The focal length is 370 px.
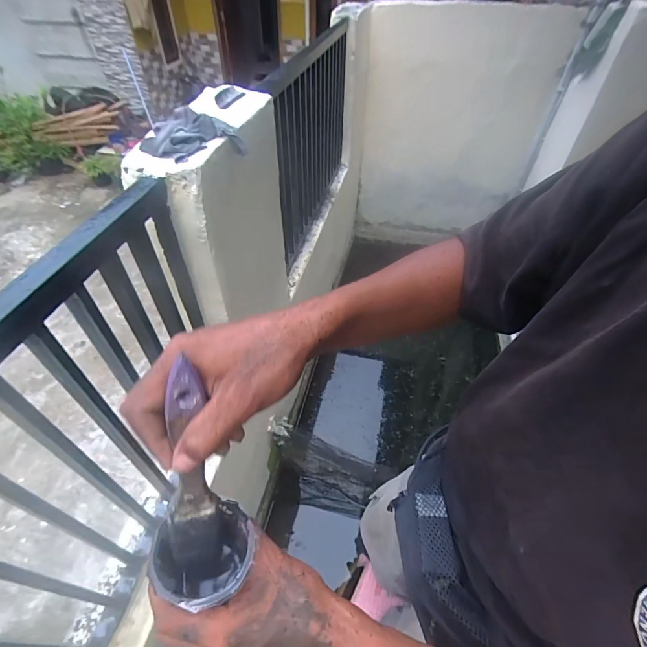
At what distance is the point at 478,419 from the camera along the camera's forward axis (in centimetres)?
33.6

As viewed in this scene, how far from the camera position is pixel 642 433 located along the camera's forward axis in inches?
7.58

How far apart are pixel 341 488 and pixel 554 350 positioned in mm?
1507

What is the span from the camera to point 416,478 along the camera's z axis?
0.422 meters

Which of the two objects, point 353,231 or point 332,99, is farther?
point 353,231

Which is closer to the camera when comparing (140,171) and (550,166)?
(140,171)

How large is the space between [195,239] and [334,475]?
1281 millimetres

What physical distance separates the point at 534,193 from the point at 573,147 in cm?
172.4

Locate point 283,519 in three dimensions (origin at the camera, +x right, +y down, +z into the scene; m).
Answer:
(-0.178, 0.866, 1.618)

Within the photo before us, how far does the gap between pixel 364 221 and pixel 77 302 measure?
2.428m

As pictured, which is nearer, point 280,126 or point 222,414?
point 222,414

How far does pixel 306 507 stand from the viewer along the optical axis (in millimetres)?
1805

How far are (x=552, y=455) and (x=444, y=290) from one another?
163mm

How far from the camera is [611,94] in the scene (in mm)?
1449

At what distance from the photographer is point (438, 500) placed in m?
0.392

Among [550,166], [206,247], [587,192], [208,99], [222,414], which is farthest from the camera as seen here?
[550,166]

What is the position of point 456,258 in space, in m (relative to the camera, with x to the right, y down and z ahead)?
(0.131, -0.065, 0.362)

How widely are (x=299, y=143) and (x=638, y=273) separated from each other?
1.306 m

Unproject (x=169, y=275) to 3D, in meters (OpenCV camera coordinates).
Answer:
(-0.291, -0.091, 0.687)

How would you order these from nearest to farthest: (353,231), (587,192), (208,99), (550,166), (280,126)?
(587,192) → (208,99) → (280,126) → (550,166) → (353,231)

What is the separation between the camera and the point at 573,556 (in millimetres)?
232

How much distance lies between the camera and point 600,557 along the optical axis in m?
0.213

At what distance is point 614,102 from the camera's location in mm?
1439
